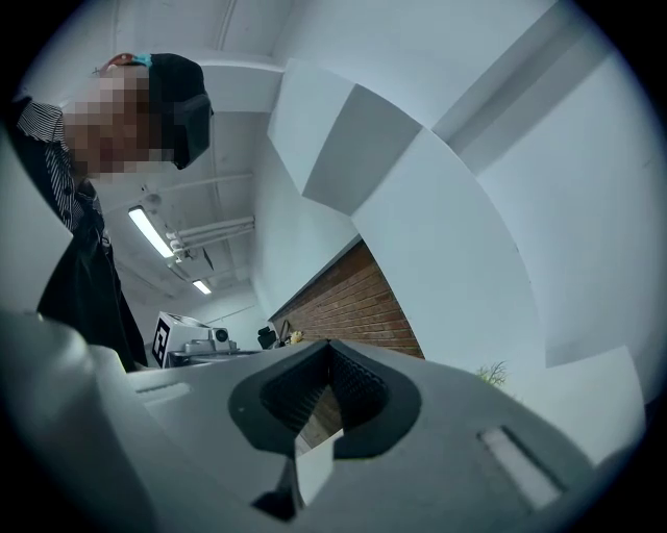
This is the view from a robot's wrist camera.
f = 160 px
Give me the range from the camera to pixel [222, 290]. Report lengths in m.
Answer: The distance from the camera to pixel [222, 290] comes out to 3.994 meters.
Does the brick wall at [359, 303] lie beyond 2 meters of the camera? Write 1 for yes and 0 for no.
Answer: 0
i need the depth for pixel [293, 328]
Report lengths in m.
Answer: The distance from the camera to pixel [293, 328] is 2.657 meters.
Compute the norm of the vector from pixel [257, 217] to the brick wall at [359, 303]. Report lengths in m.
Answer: Pixel [257, 217] and the brick wall at [359, 303] sit about 1.601 meters from each other.
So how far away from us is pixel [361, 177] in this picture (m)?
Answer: From the lens, pixel [361, 177] is about 0.415 meters away.
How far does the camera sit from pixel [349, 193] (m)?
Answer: Measured from the camera, pixel [349, 193] is 0.473 meters away.
